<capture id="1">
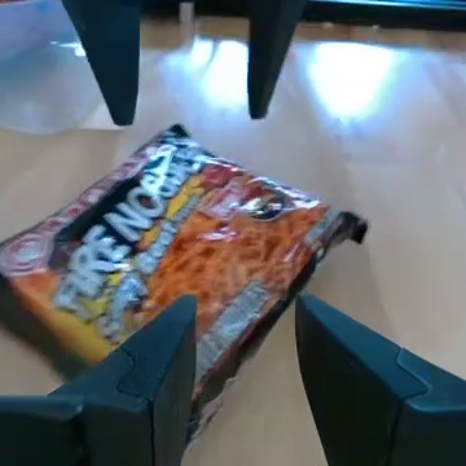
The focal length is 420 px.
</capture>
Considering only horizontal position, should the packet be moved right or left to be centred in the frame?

right

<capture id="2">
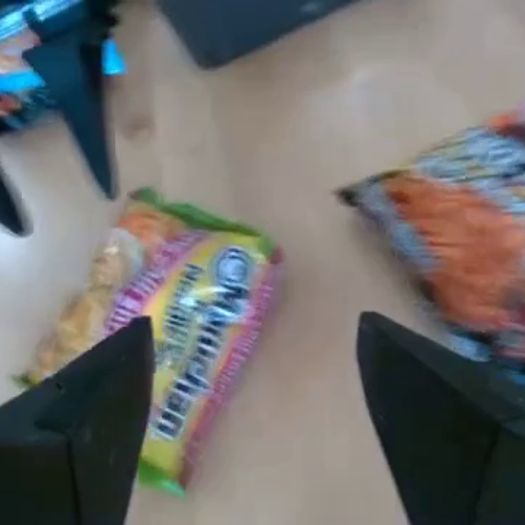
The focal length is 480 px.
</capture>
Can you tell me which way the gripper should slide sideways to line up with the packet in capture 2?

right

